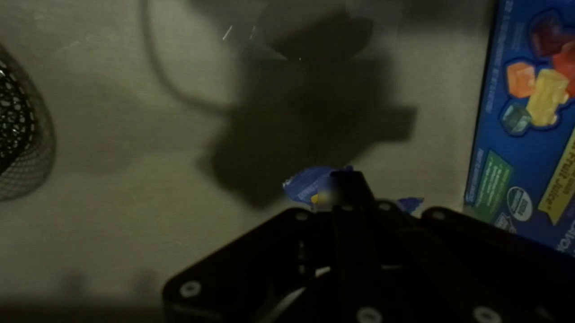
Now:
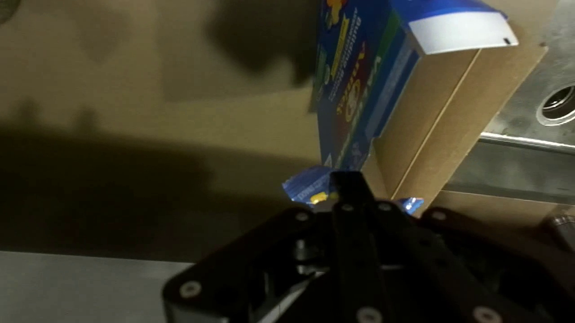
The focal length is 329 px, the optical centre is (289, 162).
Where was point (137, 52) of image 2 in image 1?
[207, 198]
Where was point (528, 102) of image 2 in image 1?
out of view
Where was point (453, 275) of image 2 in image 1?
on the gripper
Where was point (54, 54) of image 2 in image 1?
[101, 215]
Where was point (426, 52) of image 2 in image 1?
out of view
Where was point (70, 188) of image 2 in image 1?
out of view
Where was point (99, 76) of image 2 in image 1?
[159, 234]
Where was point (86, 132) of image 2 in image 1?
[147, 297]
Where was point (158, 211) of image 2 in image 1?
out of view
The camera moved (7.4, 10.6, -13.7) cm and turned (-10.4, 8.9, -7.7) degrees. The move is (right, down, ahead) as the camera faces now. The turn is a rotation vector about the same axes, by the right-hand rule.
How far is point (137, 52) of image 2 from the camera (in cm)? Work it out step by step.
Same point in image 1: (207, 198)
Lens distortion: small
Without the rotation = (207, 198) rotated by (10.4, -8.9, 7.7) degrees = (150, 123)
Disparity in y = 123 − 52 = 71 px
Pixels from centre = 123 − 162 = -39 px
Depth = (focal length × move down − pixels from centre × move ahead) / disparity = (329 × 10.6 − (-39) × (-13.7)) / 71 = (3487.4 − 534.3) / 71 = 2953.1 / 71 = 41.6 cm
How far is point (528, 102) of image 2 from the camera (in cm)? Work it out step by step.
Same point in image 1: out of view, so can't triangulate
Estimated depth ≈ 72.0 cm
